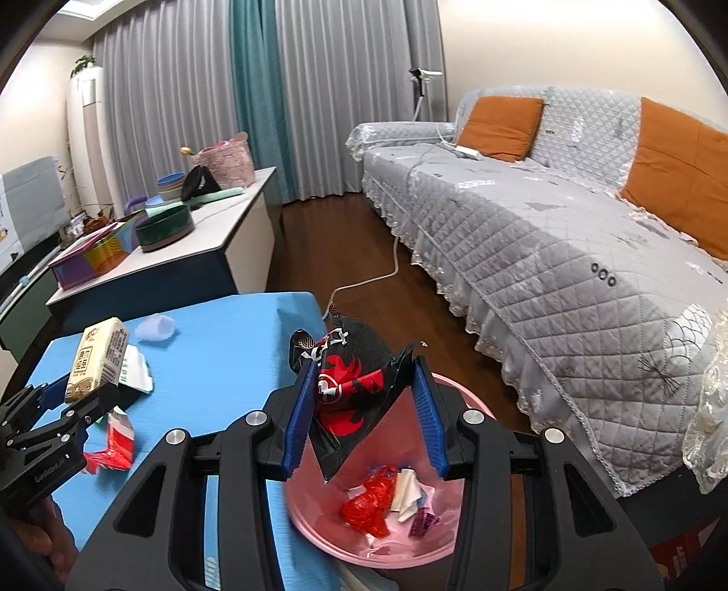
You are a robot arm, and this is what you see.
> From the camera, how far is the crumpled black-and-red snack wrapper near (353, 387) in cm? Digits only.
10.9
> What depth would a depth sensor at the camera report for the grey quilted sofa near (546, 237) in cm? Digits only.
38.1
> Which one's further back, the red crinkled wrapper near (369, 505) or the spot at pixel (282, 69)?
spot at pixel (282, 69)
> Report the depth value at the spot at pixel (522, 339). Answer in cm. Digits only.
47.9
